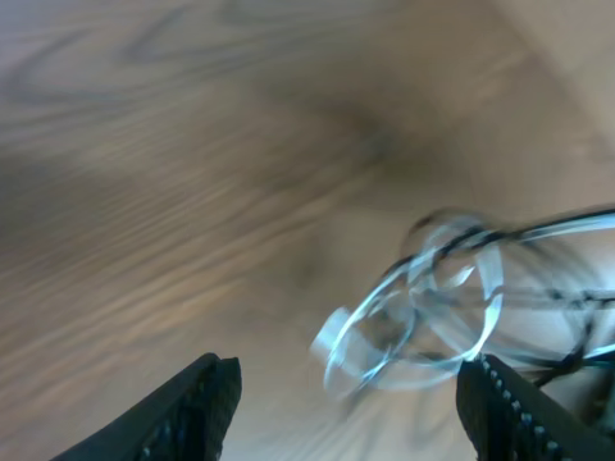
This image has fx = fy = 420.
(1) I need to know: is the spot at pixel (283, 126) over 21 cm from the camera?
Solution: yes
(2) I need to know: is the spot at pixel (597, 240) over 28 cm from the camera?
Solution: yes
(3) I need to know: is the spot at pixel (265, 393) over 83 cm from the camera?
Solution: no
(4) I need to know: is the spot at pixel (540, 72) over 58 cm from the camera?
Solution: yes
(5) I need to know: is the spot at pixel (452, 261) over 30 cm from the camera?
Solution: yes
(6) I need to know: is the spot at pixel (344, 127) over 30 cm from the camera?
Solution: yes
